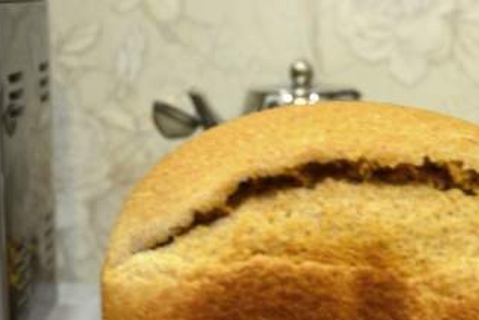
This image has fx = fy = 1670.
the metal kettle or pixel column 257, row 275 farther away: The metal kettle.
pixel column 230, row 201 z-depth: 100.6 centimetres.
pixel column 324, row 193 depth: 100.8 centimetres.
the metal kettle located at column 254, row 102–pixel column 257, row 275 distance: 40.0 centimetres.
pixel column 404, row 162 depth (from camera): 100.9 centimetres.
